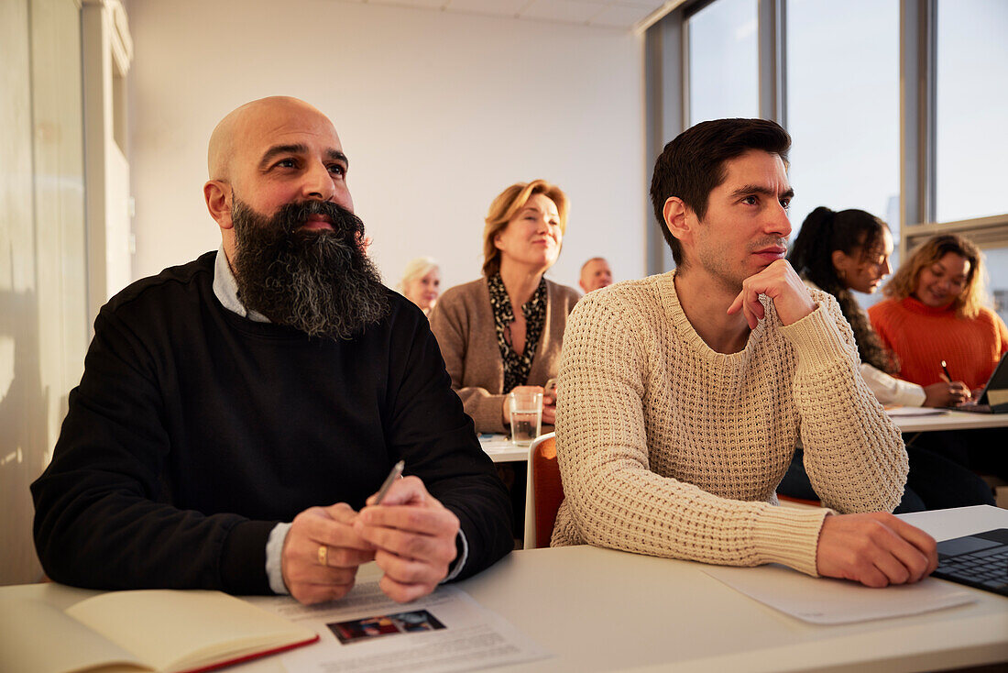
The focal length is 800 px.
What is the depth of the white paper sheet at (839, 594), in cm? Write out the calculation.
Opposite edges: (706, 574), (974, 596)
Real size ≈ 32.5 cm
Apparent size = √((974 - 706)² + (596 - 574)²) = 269 px
Distance from the camera = focal length × real size / apparent size = 800 × 32.5 / 269 = 96.7 cm
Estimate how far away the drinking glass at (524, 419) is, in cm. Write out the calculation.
Opposite edges: (525, 386), (523, 445)
Real size ≈ 18.5 cm
Apparent size = √((525 - 523)² + (445 - 386)²) = 59 px
Distance from the camera = focal length × real size / apparent size = 800 × 18.5 / 59 = 250.8 cm
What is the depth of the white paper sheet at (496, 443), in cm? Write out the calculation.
Opposite edges: (480, 443), (512, 442)
Real size ≈ 10.1 cm
Apparent size = √((512 - 480)² + (443 - 442)²) = 32 px
Distance from the camera = focal length × real size / apparent size = 800 × 10.1 / 32 = 252.5 cm
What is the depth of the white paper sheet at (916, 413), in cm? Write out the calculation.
Opposite edges: (886, 412), (947, 411)
Real size ≈ 24.0 cm
Apparent size = √((947 - 886)² + (412 - 411)²) = 61 px
Distance from the camera = focal length × real size / apparent size = 800 × 24.0 / 61 = 314.8 cm
